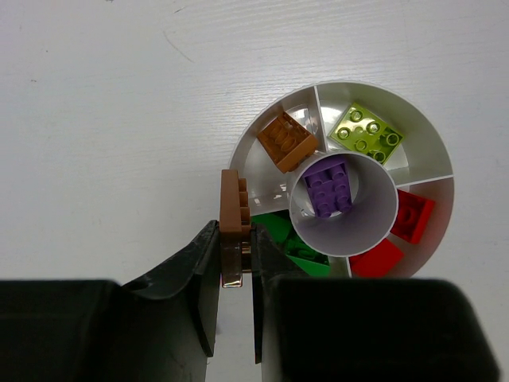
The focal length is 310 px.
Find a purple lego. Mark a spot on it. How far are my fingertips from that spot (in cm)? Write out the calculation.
Where the fingertips would meet: at (237, 229), depth ≈ 14.9 cm
Purple lego: at (326, 178), depth ≈ 22.4 cm
Forward = object depth - fingertip depth = 22.4 - 14.9 = 7.5 cm
Right of the fingertips ≈ 6.1 cm
Down from the fingertips ≈ -2.8 cm
Total distance = √(forward² + right² + down²) = √(7.5² + 6.1² + (-2.8)²) = 10.1 cm
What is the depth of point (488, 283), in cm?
29.2
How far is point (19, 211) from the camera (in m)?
0.34
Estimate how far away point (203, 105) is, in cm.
29.7
